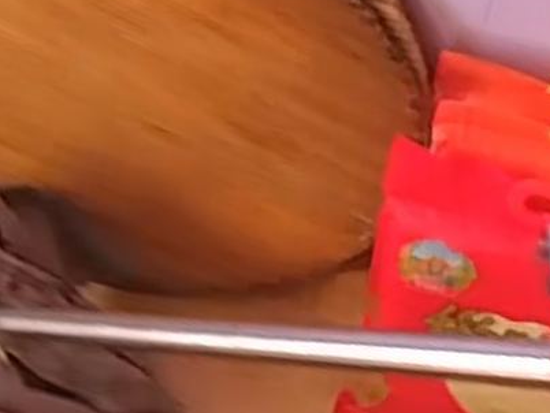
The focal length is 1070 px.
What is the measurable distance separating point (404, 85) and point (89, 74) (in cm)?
28.7

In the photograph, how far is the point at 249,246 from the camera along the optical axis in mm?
1155

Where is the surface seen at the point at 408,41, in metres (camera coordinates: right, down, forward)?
(0.111, -0.138, 0.910)

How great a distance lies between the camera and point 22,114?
1.05 meters

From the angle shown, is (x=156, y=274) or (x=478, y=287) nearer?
(x=478, y=287)

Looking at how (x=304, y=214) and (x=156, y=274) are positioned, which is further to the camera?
(x=156, y=274)

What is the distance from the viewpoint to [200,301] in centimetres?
124.5

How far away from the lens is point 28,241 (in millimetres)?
1032

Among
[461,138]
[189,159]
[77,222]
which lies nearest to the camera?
[461,138]

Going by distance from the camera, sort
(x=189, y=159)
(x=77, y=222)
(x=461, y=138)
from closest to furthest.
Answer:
(x=461, y=138)
(x=189, y=159)
(x=77, y=222)

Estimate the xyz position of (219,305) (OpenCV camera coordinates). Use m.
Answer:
(-0.065, 0.115, 1.242)

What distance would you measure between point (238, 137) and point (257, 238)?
0.16 metres

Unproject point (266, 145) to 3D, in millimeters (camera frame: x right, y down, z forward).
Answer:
(-9, -58, 1017)

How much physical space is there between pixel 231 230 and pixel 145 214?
3.73 inches

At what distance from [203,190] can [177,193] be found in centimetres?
3.0

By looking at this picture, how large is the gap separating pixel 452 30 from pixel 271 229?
0.955 ft

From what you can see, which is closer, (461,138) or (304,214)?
(461,138)

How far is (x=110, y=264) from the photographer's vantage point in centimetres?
122.3

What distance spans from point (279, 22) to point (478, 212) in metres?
0.24

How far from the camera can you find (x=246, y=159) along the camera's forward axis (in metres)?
1.04

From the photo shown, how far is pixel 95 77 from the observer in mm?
980

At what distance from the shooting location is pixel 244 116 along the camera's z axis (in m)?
0.99

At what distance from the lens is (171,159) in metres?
1.06
